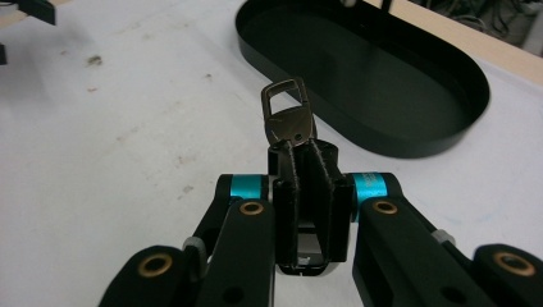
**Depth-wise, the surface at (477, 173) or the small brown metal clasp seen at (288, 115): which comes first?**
the small brown metal clasp seen at (288, 115)

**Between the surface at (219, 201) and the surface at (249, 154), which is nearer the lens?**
the surface at (219, 201)

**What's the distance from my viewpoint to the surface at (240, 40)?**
31.7 cm

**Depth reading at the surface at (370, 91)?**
29.6 cm

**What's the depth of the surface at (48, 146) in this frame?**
27.8 cm

